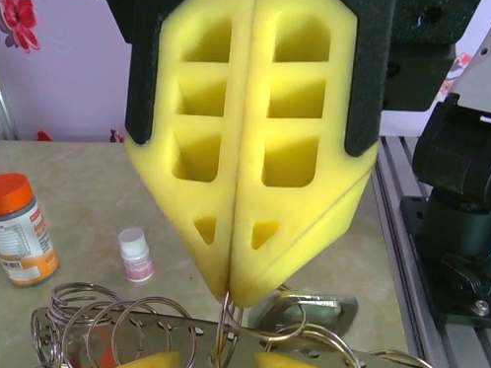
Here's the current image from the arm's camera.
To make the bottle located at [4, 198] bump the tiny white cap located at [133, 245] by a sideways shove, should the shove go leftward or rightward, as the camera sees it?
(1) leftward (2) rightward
2
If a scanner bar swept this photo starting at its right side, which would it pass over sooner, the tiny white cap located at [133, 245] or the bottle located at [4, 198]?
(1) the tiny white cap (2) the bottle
1
